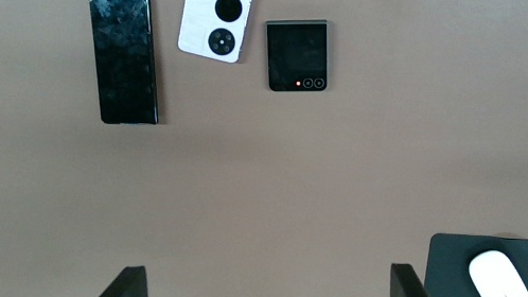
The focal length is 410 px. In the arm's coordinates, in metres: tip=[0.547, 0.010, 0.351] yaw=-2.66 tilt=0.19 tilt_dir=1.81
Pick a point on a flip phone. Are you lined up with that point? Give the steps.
Flip phone: at (297, 56)
Where the gripper would land: (301, 90)
Offset right in the picture ≈ -0.004 m
Offset up in the picture ≈ 0.042 m
Picture right, in the arm's axes = (cos(yaw), sin(yaw)) = (cos(-2.66), sin(-2.66)) = (-0.886, -0.463)
Picture up, in the arm's axes = (-sin(yaw), cos(yaw)) = (0.463, -0.886)
Move = offset right × picture right + offset up × picture up = -0.004 × (-0.886, -0.463) + 0.042 × (0.463, -0.886) = (0.023, -0.035) m
Target = tip + move = (0.547, 0.010) + (0.023, -0.035) = (0.570, -0.025) m
Length of the move = √(0.023² + (-0.035)²) = 0.042 m
Lined up (within 0.02 m)? 0.042 ≥ 0.02, so no
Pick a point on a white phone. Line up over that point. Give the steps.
White phone: at (214, 19)
Where the gripper would land: (301, 90)
Offset right in the picture ≈ -0.099 m
Offset up in the picture ≈ 0.087 m
Picture right, in the arm's axes = (cos(yaw), sin(yaw)) = (cos(-2.66), sin(-2.66)) = (-0.886, -0.463)
Picture up, in the arm's axes = (-sin(yaw), cos(yaw)) = (0.463, -0.886)
Move = offset right × picture right + offset up × picture up = -0.099 × (-0.886, -0.463) + 0.087 × (0.463, -0.886) = (0.128, -0.031) m
Target = tip + move = (0.547, 0.010) + (0.128, -0.031) = (0.675, -0.021) m
Length of the move = √(0.128² + (-0.031)²) = 0.132 m
Lined up already (within 0.02 m)? 0.132 ≥ 0.02, so no
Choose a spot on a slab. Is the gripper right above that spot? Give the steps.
Slab: at (124, 60)
Where the gripper would land: (301, 90)
Offset right in the picture ≈ -0.215 m
Offset up in the picture ≈ 0.040 m
Picture right, in the arm's axes = (cos(yaw), sin(yaw)) = (cos(-2.66), sin(-2.66)) = (-0.886, -0.463)
Picture up, in the arm's axes = (-sin(yaw), cos(yaw)) = (0.463, -0.886)
Move = offset right × picture right + offset up × picture up = -0.215 × (-0.886, -0.463) + 0.040 × (0.463, -0.886) = (0.209, 0.064) m
Target = tip + move = (0.547, 0.010) + (0.209, 0.064) = (0.756, 0.074) m
Length of the move = √(0.209² + 0.064²) = 0.219 m
Lined up (within 0.02 m)? 0.219 ≥ 0.02, so no
